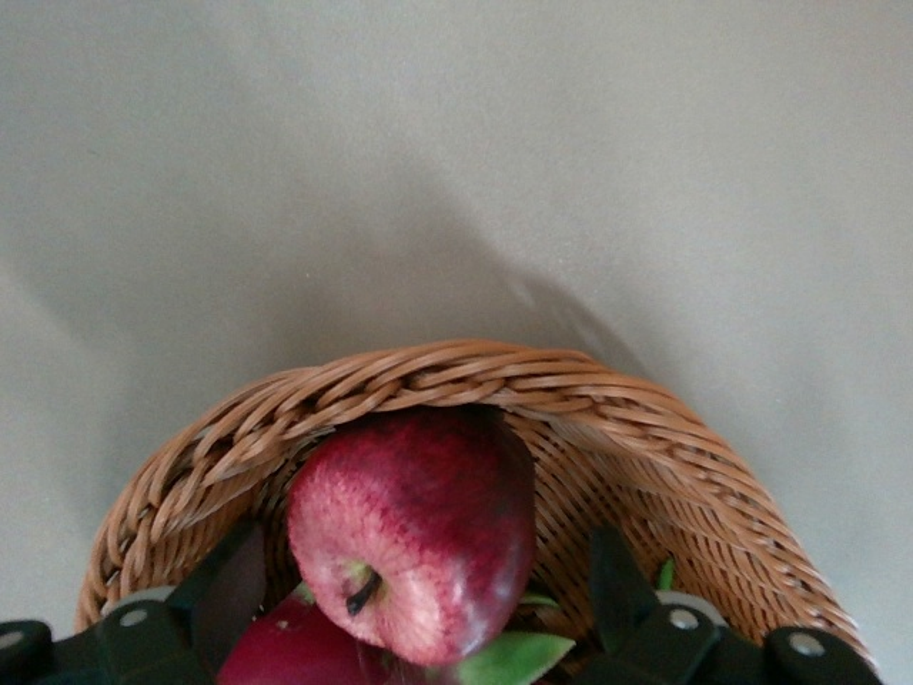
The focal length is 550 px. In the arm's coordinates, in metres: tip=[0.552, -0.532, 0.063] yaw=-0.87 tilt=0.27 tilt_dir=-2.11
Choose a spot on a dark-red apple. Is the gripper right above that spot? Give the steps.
Dark-red apple: pixel (414, 551)
Spot straight below the gripper: (426, 557)
Gap right in the picture ≈ -0.003 m
Gap up in the picture ≈ 0.017 m
Picture right, in the arm's axes = (cos(yaw), sin(yaw)) = (cos(-0.87), sin(-0.87)) = (0.645, -0.764)
Picture up, in the arm's axes = (-sin(yaw), cos(yaw)) = (0.764, 0.645)
Move = gap right × picture right + gap up × picture up = -0.003 × (0.645, -0.764) + 0.017 × (0.764, 0.645) = (0.011, 0.013) m
New position = tip + move = (0.552, -0.532) + (0.011, 0.013) = (0.563, -0.519) m
Distance to move = √(0.011² + 0.013²) = 0.017 m
Lined up (within 0.02 m)? 0.017 < 0.02, so yes
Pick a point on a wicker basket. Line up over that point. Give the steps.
Wicker basket: pixel (471, 376)
Spot straight below the gripper: (426, 557)
Gap right in the picture ≈ 0.014 m
Gap up in the picture ≈ 0.057 m
Picture right, in the arm's axes = (cos(yaw), sin(yaw)) = (cos(-0.87), sin(-0.87)) = (0.645, -0.764)
Picture up, in the arm's axes = (-sin(yaw), cos(yaw)) = (0.764, 0.645)
Move = gap right × picture right + gap up × picture up = 0.014 × (0.645, -0.764) + 0.057 × (0.764, 0.645) = (0.053, 0.026) m
New position = tip + move = (0.552, -0.532) + (0.053, 0.026) = (0.605, -0.506) m
Distance to move = √(0.053² + 0.026²) = 0.059 m
Lined up before the move (within 0.02 m)? 0.059 ≥ 0.02, so no
